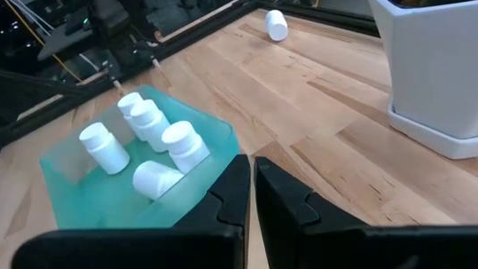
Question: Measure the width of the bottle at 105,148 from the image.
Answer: It's about 3.8 cm across.

